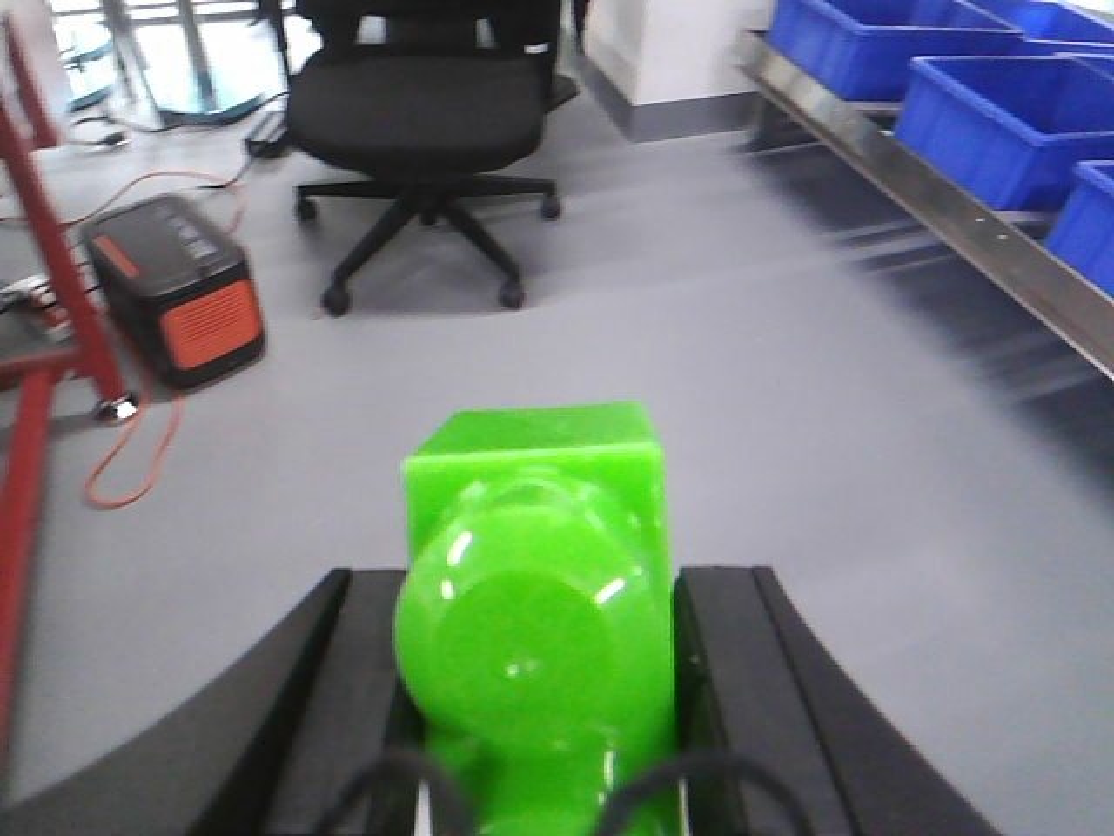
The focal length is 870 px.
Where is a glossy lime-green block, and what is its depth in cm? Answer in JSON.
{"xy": [535, 622], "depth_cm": 8.9}
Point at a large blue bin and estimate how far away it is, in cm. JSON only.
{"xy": [857, 44], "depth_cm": 180.4}
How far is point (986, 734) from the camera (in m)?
1.215
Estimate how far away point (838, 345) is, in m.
1.812
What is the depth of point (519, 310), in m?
1.861
